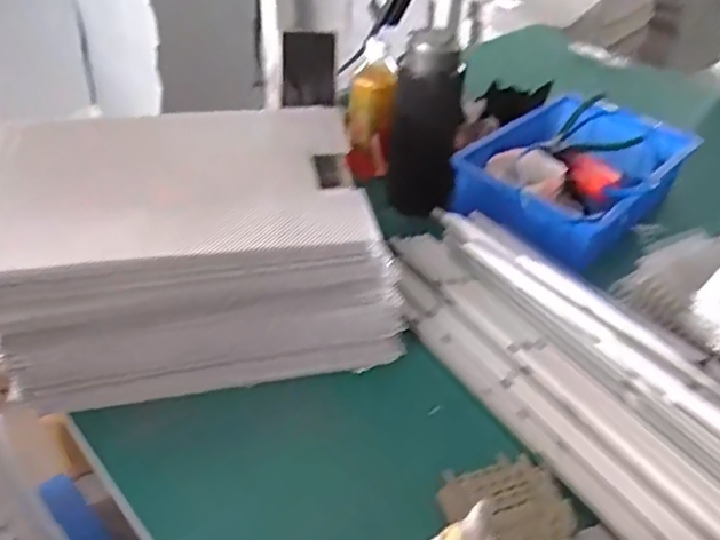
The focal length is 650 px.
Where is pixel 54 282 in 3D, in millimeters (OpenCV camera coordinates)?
(-246, 10, 524)

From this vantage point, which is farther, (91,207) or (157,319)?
(91,207)

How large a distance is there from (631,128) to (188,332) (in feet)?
2.231

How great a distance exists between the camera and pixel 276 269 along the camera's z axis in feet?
1.820

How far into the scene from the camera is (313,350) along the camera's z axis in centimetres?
62.0

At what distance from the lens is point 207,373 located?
1.994 ft

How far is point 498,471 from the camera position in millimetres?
542

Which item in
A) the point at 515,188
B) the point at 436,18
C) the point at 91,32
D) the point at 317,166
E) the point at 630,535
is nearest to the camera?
the point at 630,535

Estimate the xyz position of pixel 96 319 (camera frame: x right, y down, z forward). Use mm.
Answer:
(-222, 42, 549)

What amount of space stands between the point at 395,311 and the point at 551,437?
17.8 centimetres

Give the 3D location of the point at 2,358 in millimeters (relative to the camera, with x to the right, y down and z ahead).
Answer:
(-298, 74, 543)

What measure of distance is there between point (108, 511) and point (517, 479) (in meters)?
1.058

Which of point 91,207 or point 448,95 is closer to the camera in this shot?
point 91,207

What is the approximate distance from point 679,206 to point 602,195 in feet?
1.086

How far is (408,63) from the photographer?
0.737 meters

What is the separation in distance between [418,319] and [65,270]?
1.121 ft

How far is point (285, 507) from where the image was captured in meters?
0.587

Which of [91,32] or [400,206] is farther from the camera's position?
[91,32]

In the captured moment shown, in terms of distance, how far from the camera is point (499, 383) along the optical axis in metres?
0.610

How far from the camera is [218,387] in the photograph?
62.0 cm

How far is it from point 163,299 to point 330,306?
0.147 metres

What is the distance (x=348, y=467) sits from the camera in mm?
598

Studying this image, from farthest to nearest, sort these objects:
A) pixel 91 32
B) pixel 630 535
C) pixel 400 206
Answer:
pixel 91 32 > pixel 400 206 > pixel 630 535
